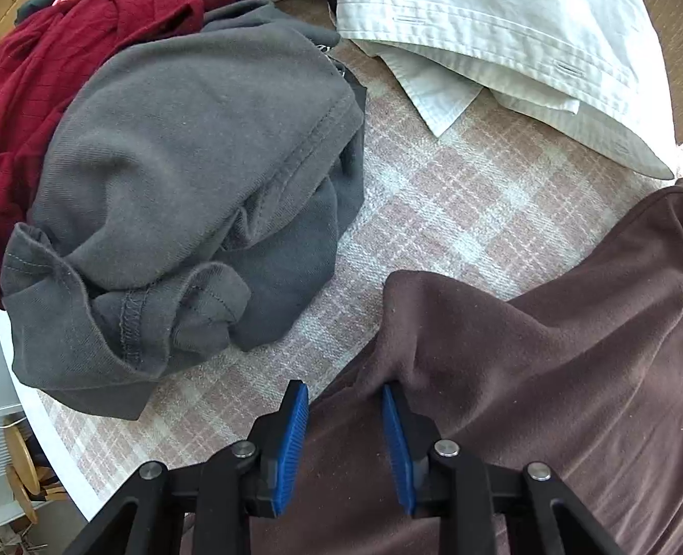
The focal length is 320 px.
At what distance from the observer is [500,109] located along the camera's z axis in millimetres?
145

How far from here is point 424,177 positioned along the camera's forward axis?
0.15 metres

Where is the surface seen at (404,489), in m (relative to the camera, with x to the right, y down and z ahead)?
(0.017, 0.056, 0.068)

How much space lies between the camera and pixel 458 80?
0.493 ft

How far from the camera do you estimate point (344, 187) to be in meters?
0.15

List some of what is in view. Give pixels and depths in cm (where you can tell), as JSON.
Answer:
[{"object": "plaid mat", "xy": [445, 212], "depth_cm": 14.5}, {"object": "grey garment", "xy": [189, 170]}, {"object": "white shirt", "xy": [496, 43]}]

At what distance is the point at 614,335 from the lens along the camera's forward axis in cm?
11.3

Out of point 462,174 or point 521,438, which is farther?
point 462,174

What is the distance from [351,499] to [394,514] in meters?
0.02

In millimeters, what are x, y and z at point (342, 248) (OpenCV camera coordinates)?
(0, -14, 152)

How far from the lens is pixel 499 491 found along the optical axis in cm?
6.0

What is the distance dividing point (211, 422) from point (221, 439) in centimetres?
1.2

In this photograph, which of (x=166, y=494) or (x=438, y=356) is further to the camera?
(x=438, y=356)

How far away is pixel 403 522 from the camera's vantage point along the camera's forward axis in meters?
0.12

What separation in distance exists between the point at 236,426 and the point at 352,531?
0.09m

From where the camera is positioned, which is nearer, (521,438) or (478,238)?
(521,438)

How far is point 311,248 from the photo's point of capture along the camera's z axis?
0.14m

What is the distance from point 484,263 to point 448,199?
1.42 inches
